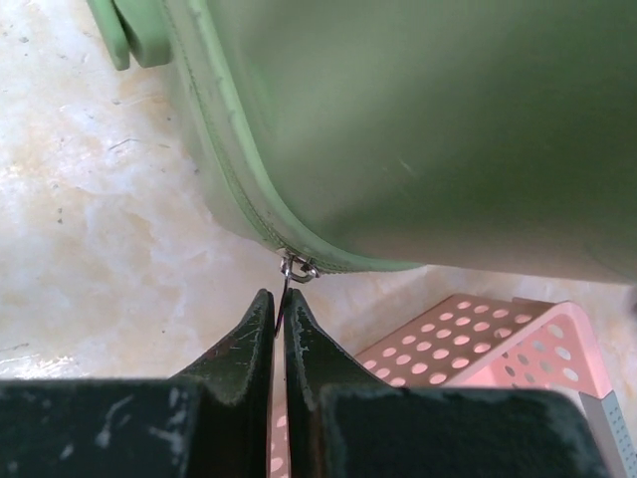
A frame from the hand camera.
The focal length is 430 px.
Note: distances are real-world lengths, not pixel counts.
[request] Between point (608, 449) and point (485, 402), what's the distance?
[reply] 11 inches
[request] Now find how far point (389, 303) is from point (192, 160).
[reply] 6 inches
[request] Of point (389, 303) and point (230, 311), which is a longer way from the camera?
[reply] point (389, 303)
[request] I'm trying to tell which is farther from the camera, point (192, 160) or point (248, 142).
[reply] point (192, 160)
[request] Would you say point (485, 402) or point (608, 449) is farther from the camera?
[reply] point (608, 449)
